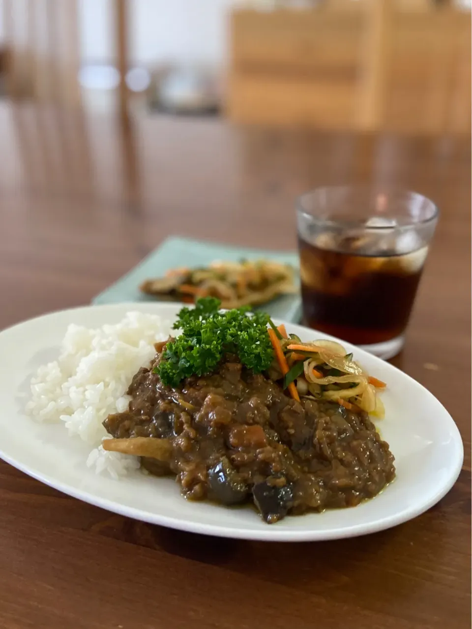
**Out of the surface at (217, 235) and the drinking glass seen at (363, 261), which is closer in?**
drinking glass seen at (363, 261)

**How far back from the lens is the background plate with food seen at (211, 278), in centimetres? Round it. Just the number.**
63

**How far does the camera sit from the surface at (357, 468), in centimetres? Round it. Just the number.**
45

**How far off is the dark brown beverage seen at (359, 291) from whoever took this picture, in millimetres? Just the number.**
557

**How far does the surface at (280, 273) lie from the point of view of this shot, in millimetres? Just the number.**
634

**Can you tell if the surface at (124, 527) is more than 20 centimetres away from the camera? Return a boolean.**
true

